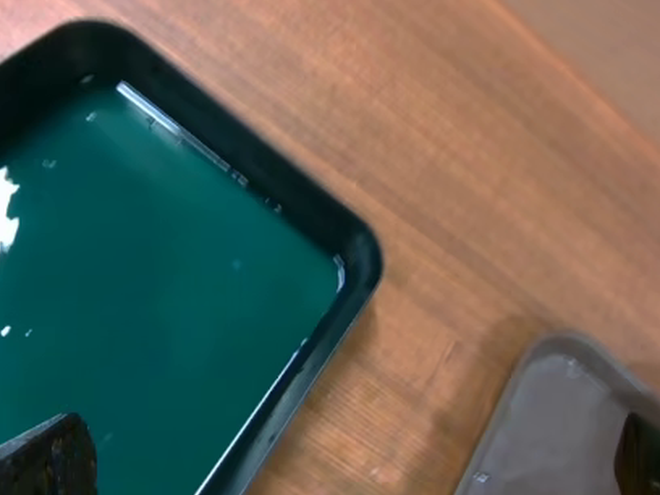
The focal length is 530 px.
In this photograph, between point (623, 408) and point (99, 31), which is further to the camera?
point (623, 408)

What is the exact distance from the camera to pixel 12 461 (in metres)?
0.076

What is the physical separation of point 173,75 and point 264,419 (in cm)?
16.6

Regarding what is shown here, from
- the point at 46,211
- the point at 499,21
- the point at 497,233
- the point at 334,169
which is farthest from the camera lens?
the point at 499,21

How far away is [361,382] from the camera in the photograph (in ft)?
0.895

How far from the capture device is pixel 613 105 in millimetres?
438

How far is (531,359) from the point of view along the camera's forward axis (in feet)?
1.023

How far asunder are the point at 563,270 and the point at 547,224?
0.035 m

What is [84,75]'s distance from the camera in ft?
0.868

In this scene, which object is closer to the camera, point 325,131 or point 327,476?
point 327,476

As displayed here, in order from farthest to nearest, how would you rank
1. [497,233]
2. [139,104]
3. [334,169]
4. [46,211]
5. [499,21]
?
[499,21]
[497,233]
[334,169]
[139,104]
[46,211]

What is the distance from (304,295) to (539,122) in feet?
0.806

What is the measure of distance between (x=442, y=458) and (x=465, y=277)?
107 millimetres

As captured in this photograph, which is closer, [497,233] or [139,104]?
[139,104]

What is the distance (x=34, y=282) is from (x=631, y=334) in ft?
1.188

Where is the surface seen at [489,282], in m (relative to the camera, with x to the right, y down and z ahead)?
(0.100, 0.022, 0.325)

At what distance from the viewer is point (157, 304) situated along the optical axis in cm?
24.7

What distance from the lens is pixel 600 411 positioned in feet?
1.042

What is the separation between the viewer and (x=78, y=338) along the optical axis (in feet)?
0.758

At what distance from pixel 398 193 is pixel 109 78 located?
17.1 centimetres

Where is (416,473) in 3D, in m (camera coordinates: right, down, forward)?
(0.045, 0.116, 0.266)

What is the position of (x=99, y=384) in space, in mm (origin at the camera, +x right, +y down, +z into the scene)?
(-98, 59, 228)

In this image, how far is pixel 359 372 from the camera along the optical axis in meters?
0.274
